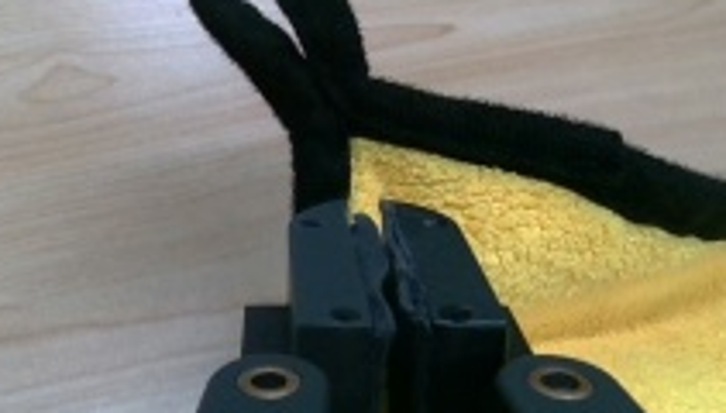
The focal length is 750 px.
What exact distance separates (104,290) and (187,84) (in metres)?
0.060

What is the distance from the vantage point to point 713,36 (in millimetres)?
239

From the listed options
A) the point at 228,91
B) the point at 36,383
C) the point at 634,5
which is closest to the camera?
the point at 36,383

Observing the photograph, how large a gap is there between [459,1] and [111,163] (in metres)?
0.113

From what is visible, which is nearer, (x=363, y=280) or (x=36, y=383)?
(x=363, y=280)

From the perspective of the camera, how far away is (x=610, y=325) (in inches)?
6.44

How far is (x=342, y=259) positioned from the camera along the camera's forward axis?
3.70 inches

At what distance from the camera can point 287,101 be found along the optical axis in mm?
119

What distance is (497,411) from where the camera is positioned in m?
0.075

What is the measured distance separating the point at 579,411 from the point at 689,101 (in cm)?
17.2

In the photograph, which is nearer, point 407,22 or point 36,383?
point 36,383

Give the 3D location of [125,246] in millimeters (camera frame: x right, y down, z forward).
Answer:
(-51, 8, 155)

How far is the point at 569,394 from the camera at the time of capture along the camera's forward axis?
7.4cm

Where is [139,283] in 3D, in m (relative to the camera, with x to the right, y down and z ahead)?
(-0.047, 0.016, 0.151)

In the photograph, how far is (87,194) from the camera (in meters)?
0.160

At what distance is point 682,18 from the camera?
24.0cm

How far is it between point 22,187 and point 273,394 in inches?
4.36

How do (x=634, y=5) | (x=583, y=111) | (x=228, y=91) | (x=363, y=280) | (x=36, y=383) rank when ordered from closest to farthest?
(x=363, y=280) → (x=36, y=383) → (x=228, y=91) → (x=583, y=111) → (x=634, y=5)

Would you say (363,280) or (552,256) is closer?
(363,280)

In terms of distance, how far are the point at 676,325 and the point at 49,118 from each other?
149 mm

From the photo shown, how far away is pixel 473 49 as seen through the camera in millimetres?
212

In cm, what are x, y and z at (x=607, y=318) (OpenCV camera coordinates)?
(5.2, 2.4, 16.3)
